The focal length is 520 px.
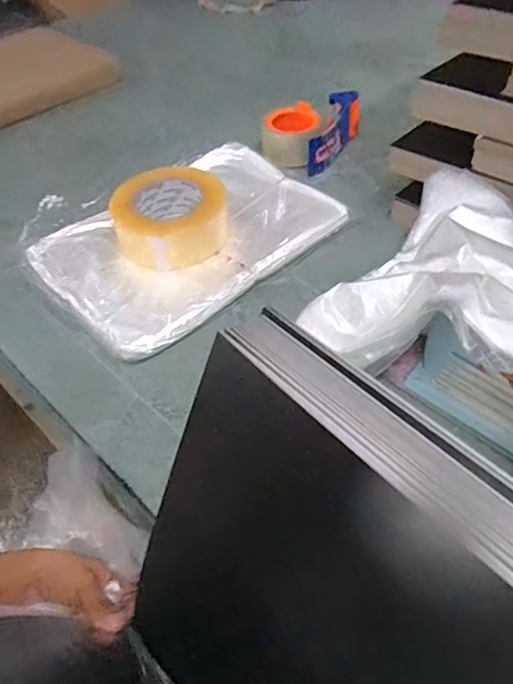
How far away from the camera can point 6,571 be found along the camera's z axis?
18.30 inches

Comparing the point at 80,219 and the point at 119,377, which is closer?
the point at 119,377

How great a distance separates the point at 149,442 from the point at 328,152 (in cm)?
49.5

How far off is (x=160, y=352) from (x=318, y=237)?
0.243 meters

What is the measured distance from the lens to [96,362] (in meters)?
0.545

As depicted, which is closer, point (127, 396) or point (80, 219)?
point (127, 396)

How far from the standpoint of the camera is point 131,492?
0.441 m

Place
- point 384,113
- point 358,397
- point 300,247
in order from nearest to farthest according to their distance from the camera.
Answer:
point 358,397 → point 300,247 → point 384,113

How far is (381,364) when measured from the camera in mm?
470

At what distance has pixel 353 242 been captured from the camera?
637 millimetres

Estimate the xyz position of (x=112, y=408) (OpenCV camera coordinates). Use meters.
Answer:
(-0.140, 0.065, 0.503)

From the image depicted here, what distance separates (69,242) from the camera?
634mm

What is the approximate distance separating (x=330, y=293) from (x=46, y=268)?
333 millimetres

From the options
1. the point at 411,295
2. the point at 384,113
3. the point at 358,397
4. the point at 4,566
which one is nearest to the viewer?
the point at 358,397

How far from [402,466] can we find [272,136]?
0.623 metres

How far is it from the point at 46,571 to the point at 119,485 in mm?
118

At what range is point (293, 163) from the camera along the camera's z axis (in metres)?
0.768

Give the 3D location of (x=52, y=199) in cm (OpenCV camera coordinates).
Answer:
(-28.3, -19.8, 71.9)

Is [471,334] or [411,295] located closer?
[471,334]

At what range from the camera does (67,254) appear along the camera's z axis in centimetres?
61.9

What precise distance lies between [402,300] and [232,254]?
245 mm

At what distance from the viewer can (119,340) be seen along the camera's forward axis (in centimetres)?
53.0

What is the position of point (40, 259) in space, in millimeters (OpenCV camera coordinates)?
(-261, -99, 627)
